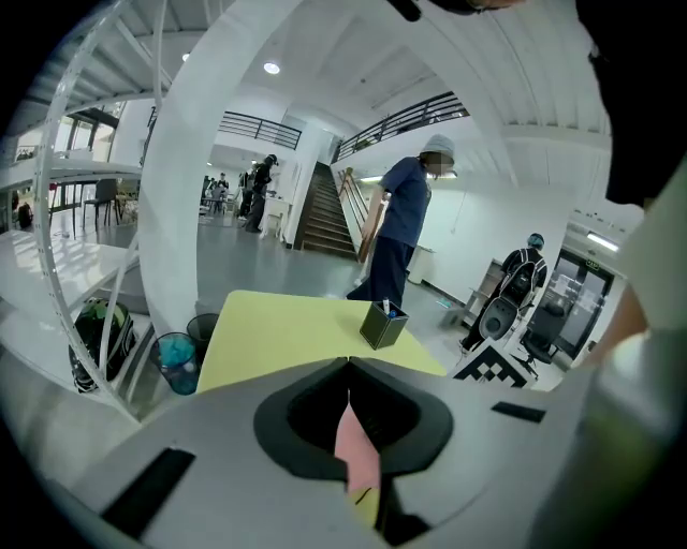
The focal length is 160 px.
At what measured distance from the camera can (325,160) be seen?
5297mm

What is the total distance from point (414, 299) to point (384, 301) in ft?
6.502

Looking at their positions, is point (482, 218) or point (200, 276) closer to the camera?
point (200, 276)

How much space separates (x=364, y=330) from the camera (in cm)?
48.8

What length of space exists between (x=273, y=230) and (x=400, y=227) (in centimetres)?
286.9

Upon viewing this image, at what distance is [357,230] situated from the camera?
3.607 metres

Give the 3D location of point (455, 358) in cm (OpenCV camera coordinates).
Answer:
(127.9, 96.1, 157.6)

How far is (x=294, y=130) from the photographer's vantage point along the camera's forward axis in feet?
14.253

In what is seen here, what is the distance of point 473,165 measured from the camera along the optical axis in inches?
85.30

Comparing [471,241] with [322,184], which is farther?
[322,184]

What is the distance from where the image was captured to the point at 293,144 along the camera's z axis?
15.029 ft

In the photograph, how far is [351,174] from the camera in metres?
4.158

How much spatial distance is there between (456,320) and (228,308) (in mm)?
2930

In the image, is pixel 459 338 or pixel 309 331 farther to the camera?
pixel 459 338

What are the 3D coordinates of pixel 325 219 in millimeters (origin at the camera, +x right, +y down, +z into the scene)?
(-459, -1295, 3514)

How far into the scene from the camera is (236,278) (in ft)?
4.328

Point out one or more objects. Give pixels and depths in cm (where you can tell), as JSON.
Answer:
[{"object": "cloth", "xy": [356, 457]}, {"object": "person", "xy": [407, 230], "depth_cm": 92.4}]

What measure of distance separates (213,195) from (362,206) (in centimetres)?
417.9
